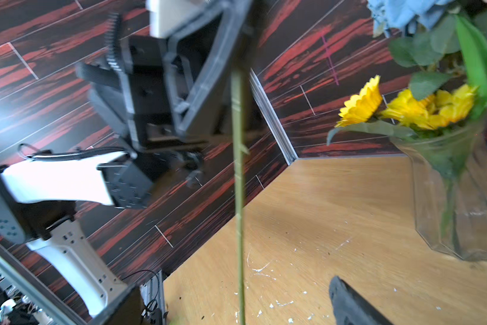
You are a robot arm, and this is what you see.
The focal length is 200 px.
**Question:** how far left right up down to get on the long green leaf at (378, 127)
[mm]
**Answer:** 183 mm right, then 27 mm up

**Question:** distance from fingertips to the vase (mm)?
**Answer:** Roughly 331 mm

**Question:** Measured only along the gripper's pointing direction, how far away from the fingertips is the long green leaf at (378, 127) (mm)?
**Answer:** Roughly 192 mm

